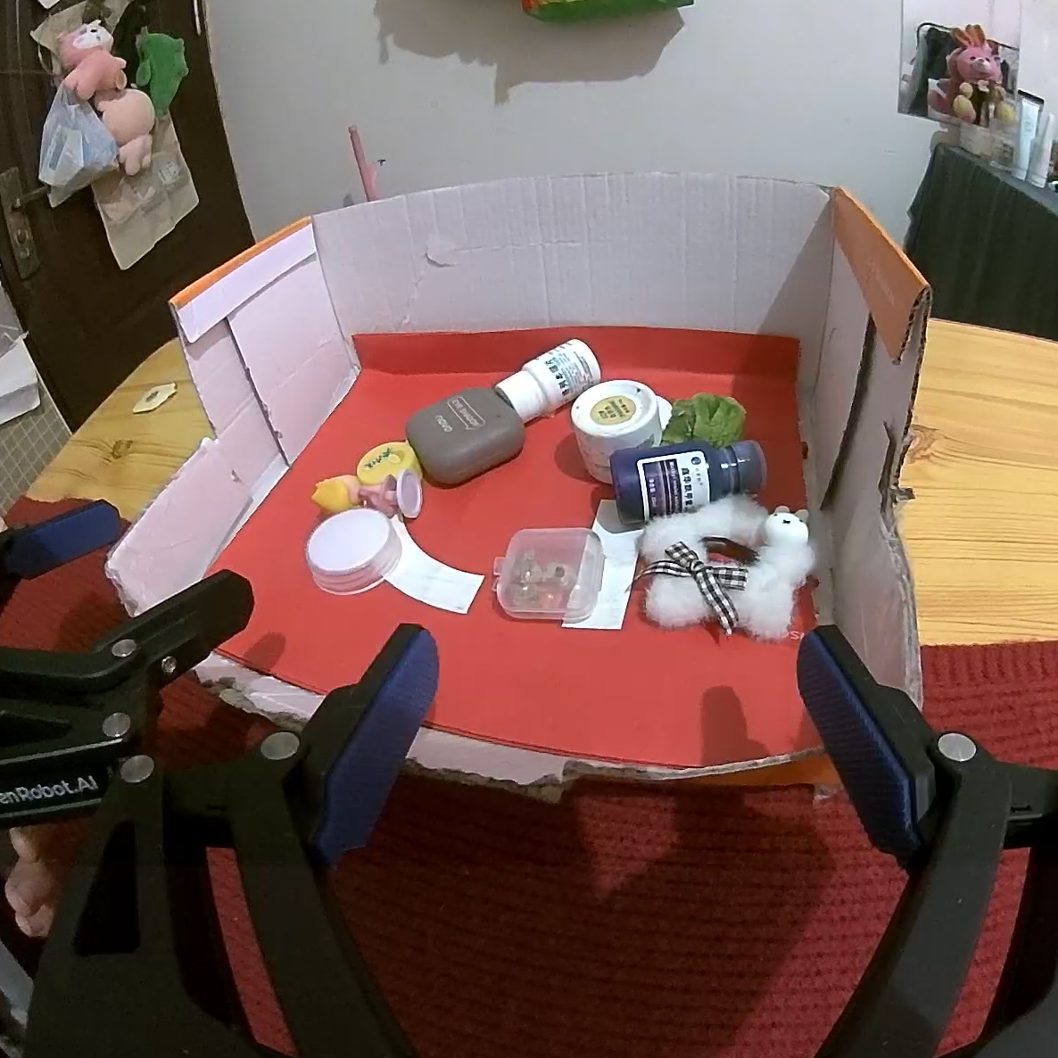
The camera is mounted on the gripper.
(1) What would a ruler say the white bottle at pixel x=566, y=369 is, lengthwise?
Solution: 4.7 centimeters
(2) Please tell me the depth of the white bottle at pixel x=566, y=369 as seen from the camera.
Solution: 25.9 centimeters
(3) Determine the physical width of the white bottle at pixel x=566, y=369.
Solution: 2.6 centimeters
